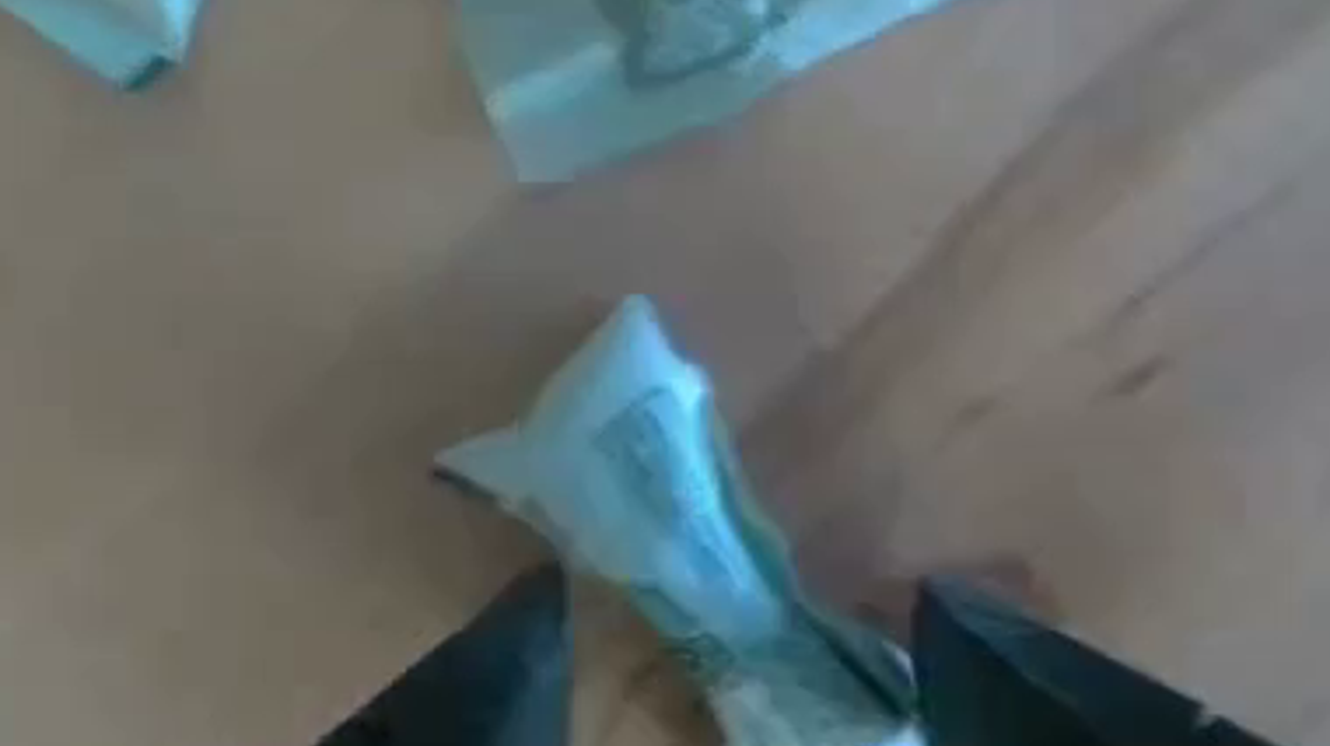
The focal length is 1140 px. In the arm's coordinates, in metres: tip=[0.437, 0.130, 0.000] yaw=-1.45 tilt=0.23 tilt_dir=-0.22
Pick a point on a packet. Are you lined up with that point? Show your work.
Packet: pixel (701, 579)
Where the gripper would land: (756, 617)
Gap right in the picture ≈ -0.006 m
Gap up in the picture ≈ 0.006 m
Picture right, in the arm's axes = (cos(yaw), sin(yaw)) = (cos(-1.45), sin(-1.45)) = (0.121, -0.993)
Picture up, in the arm's axes = (-sin(yaw), cos(yaw)) = (0.993, 0.121)
Move = gap right * picture right + gap up * picture up = -0.006 * (0.121, -0.993) + 0.006 * (0.993, 0.121) = (0.005, 0.007) m
Goal = tip + move = (0.437, 0.130) + (0.005, 0.007) = (0.442, 0.137) m
Distance to move = sqrt(0.005^2 + 0.007^2) = 0.009 m
Lined up (within 0.02 m)? 0.009 < 0.02, so yes
